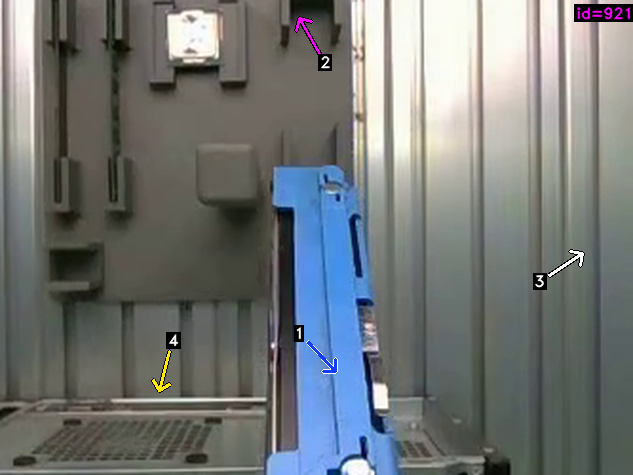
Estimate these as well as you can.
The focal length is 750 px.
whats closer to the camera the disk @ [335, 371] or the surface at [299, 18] the disk @ [335, 371]
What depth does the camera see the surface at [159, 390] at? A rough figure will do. 508 millimeters
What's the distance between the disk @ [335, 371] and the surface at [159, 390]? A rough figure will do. 370 millimeters
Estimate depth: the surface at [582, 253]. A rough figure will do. 523 millimeters
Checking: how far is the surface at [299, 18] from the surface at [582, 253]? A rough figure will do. 252 millimeters
